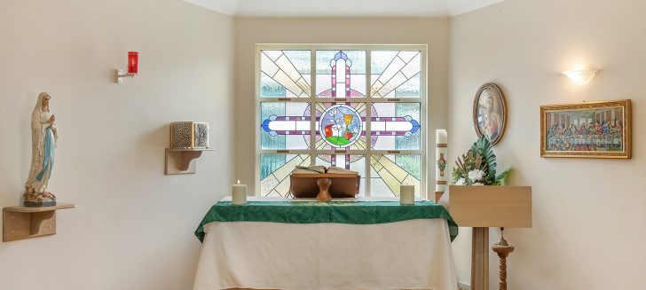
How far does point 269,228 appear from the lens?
3.65 meters

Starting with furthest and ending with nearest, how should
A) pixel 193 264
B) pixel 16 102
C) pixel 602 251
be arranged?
pixel 193 264 → pixel 602 251 → pixel 16 102

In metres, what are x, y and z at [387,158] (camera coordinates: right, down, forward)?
(0.67, 0.14, 6.11)

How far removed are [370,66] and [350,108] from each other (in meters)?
0.47

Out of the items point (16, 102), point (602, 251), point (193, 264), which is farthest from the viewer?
point (193, 264)

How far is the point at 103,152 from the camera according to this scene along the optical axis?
13.7 feet

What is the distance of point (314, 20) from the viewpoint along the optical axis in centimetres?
600

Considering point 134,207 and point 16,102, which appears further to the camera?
point 134,207

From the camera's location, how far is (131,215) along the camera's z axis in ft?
14.8

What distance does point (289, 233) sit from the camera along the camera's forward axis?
144 inches

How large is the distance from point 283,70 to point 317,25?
577 millimetres

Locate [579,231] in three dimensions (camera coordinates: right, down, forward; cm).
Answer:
(192, 65, 443)

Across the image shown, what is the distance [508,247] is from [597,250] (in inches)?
24.1

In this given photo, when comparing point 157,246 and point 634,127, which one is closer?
point 634,127

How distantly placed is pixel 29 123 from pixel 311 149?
3.07 m

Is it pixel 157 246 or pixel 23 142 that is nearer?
pixel 23 142

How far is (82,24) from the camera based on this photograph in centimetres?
397

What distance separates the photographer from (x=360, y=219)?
12.0 feet

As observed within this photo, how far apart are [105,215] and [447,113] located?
3.45 metres

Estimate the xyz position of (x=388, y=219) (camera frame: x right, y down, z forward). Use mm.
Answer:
(406, 464, 3668)

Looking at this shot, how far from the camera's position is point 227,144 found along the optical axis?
5859 mm

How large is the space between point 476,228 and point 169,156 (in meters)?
2.55

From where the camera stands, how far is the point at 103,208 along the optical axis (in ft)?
13.8
